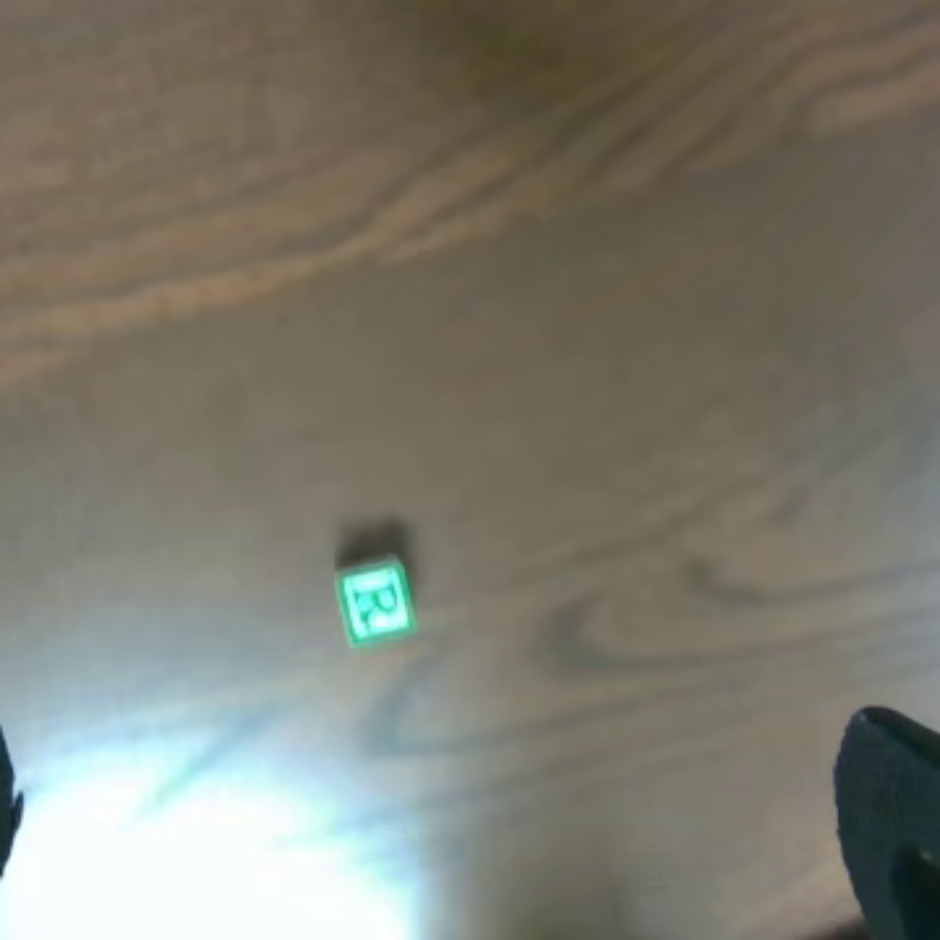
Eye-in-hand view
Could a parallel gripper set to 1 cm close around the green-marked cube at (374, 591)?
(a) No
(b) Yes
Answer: (a) No
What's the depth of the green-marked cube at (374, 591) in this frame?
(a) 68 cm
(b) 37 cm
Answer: (b) 37 cm
